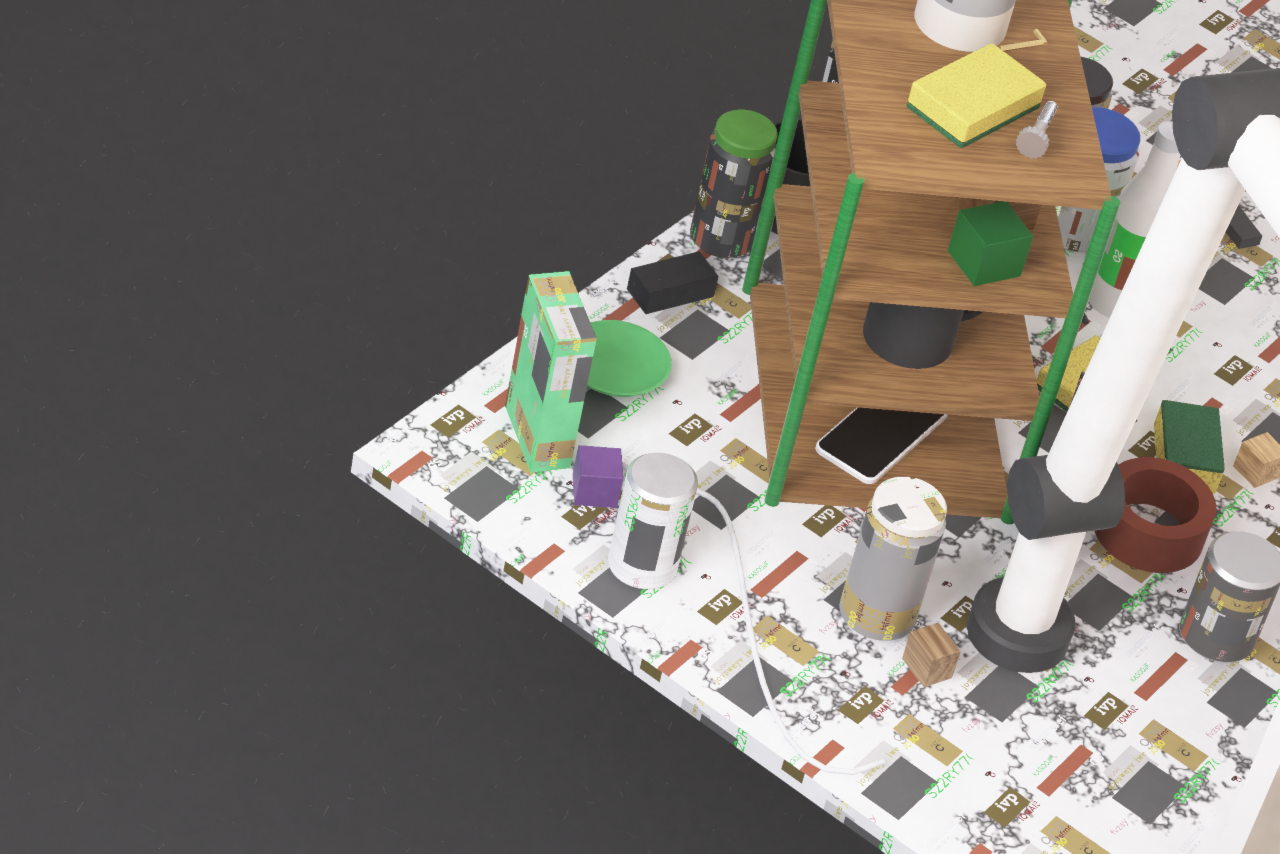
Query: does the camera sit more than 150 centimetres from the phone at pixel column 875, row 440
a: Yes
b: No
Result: a
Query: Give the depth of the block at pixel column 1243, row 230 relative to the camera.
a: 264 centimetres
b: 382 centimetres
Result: b
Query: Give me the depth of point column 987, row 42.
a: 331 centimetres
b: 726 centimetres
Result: a
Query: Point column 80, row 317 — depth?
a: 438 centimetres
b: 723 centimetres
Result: a
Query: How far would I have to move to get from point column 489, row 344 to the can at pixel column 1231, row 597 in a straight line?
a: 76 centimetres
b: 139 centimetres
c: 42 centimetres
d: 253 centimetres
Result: b
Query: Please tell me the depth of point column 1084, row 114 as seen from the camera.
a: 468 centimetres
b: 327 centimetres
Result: b
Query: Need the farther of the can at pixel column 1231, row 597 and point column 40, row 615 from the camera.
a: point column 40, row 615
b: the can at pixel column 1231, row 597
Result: a
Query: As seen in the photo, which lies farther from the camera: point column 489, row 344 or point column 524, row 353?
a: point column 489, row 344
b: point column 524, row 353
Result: a
